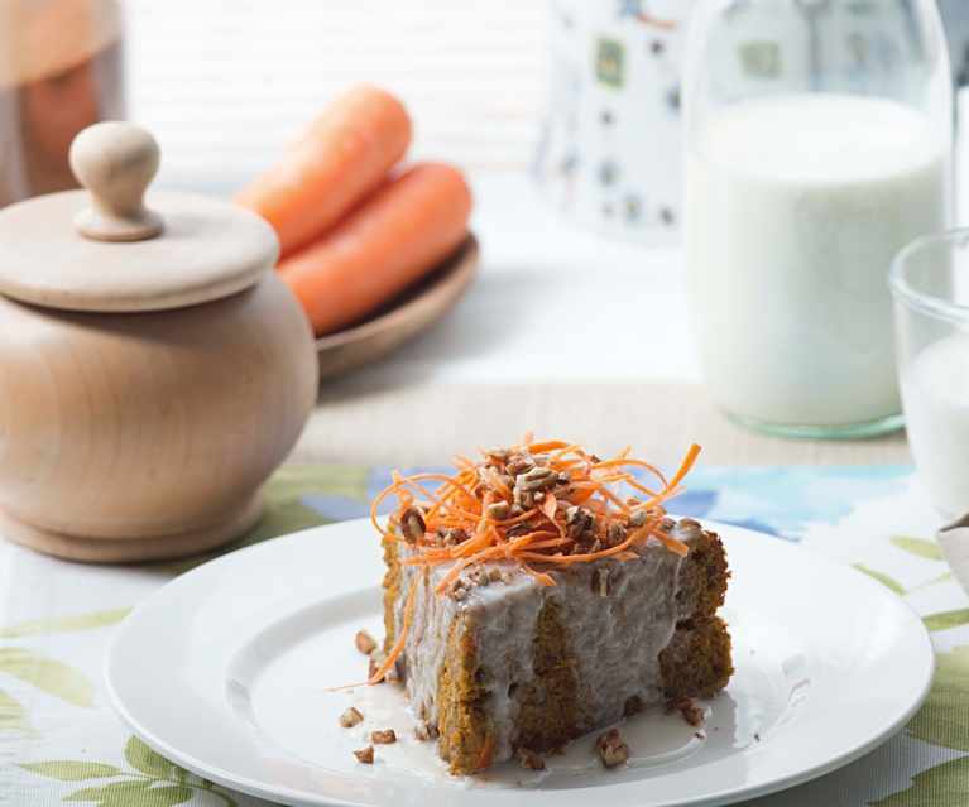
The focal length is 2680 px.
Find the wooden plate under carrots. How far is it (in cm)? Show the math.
Location: (399, 316)
Edges: (320, 373), (478, 259)
Span in the image = sqrt((478 - 320)**2 + (373 - 259)**2) = 195 px
True span ~ 7.6 cm
Distance = focal length * true span / span in the image = 2680 * 7.6 / 195 = 104.5 cm
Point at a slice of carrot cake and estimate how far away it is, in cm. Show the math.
Location: (546, 600)
Edges: (384, 618), (725, 580)
Span in the image = sqrt((725 - 384)**2 + (618 - 580)**2) = 343 px
True span ~ 9.6 cm
Distance = focal length * true span / span in the image = 2680 * 9.6 / 343 = 75.0 cm
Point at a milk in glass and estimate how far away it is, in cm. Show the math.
Location: (805, 250)
Edges: (780, 422), (830, 94)
Span in the image = sqrt((830 - 780)**2 + (422 - 94)**2) = 332 px
True span ~ 12.0 cm
Distance = focal length * true span / span in the image = 2680 * 12.0 / 332 = 96.9 cm
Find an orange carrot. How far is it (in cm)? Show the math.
Location: (380, 246)
Edges: (305, 307), (464, 181)
Span in the image = sqrt((464 - 305)**2 + (307 - 181)**2) = 203 px
True span ~ 8.1 cm
Distance = focal length * true span / span in the image = 2680 * 8.1 / 203 = 106.9 cm
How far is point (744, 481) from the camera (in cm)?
92.9
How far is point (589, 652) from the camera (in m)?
0.76
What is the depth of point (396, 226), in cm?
106.7
